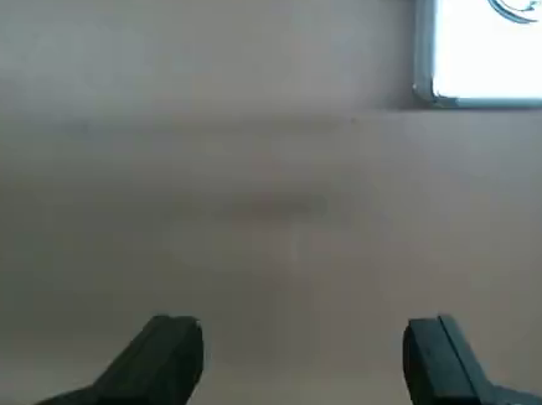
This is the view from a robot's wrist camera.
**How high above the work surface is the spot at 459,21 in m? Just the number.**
0.087

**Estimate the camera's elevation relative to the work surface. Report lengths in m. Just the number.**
0.569

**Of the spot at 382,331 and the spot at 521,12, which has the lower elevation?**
spot at 382,331

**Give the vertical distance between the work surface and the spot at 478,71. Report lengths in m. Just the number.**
0.088

